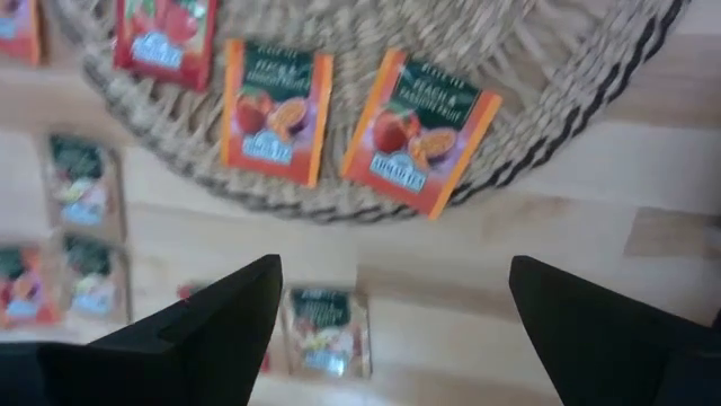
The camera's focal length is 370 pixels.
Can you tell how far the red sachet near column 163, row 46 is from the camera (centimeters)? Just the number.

22.4

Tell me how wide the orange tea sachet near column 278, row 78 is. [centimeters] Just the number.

6.4

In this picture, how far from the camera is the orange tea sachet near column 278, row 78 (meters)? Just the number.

0.213

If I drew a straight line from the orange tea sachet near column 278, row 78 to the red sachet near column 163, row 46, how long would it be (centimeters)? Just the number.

7.8

